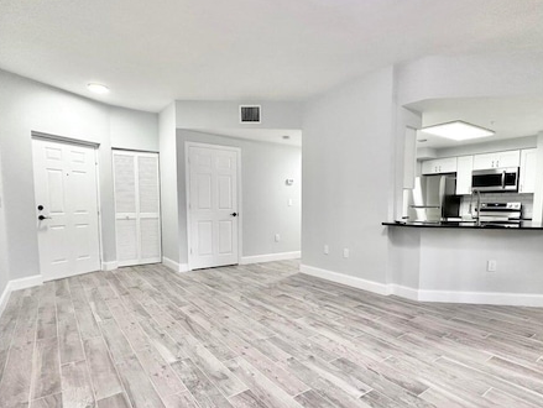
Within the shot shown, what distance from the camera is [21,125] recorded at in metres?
4.26

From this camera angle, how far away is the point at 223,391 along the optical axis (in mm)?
1824

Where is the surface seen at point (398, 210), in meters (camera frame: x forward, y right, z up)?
(3.73, 1.54, -0.10)

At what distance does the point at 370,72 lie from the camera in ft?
12.7

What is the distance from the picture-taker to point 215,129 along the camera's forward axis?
5.11 metres

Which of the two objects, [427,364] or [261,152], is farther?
[261,152]

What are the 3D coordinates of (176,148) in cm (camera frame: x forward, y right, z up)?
(508, -146, 82)

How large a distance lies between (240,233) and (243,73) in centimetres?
272

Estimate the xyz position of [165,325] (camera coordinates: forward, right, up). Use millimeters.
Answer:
(2860, -970, -1132)

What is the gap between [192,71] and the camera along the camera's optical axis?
3.89m

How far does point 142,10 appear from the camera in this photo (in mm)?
2720

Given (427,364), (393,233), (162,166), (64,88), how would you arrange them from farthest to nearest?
1. (162,166)
2. (64,88)
3. (393,233)
4. (427,364)

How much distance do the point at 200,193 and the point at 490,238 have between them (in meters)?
4.12

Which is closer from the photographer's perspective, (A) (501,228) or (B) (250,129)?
(A) (501,228)

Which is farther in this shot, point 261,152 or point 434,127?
point 261,152

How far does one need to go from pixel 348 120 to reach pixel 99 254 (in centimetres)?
433

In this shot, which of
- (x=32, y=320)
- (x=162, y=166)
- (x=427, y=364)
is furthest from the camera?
(x=162, y=166)

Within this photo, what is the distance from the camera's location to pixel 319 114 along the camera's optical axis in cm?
467

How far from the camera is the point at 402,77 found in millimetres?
3635

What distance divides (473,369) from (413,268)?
1.64m

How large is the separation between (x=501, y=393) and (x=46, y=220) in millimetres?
5344

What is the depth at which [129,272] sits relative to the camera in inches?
197

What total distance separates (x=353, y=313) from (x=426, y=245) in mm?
1216
